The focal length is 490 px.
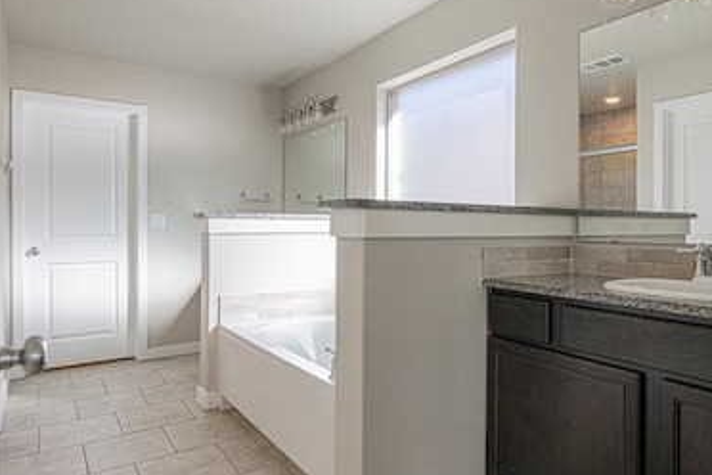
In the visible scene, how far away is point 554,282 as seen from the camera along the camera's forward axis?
1808 millimetres

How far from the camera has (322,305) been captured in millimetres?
3201

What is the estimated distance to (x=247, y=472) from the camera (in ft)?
7.31

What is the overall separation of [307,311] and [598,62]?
2.11 m

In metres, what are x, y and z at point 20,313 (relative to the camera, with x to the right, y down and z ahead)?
(-2.43, 0.54, 3.62)

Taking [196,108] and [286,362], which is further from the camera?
[196,108]

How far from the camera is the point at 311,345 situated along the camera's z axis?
9.33ft

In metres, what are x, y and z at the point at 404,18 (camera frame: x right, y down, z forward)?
(0.31, -1.40, 3.11)

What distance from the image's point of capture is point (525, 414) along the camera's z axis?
1746 millimetres

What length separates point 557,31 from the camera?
2.21 m

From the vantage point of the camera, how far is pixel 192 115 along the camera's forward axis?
4.31 m

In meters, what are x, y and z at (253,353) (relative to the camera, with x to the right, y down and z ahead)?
(-0.51, 0.58, 2.49)

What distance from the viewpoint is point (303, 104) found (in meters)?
4.29

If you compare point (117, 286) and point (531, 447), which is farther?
point (117, 286)

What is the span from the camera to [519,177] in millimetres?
2468

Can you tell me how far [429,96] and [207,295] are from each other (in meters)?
1.86

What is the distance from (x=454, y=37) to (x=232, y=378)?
7.45 ft

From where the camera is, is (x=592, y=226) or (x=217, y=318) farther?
(x=217, y=318)

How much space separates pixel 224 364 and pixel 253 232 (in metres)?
0.78

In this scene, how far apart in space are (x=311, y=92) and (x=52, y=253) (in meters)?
2.40

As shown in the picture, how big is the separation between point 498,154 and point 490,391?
1404 millimetres

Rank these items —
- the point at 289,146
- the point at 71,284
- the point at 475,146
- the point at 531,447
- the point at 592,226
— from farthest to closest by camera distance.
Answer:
the point at 289,146 → the point at 71,284 → the point at 475,146 → the point at 592,226 → the point at 531,447

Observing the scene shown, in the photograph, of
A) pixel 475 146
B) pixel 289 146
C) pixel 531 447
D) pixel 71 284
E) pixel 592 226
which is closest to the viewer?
pixel 531 447
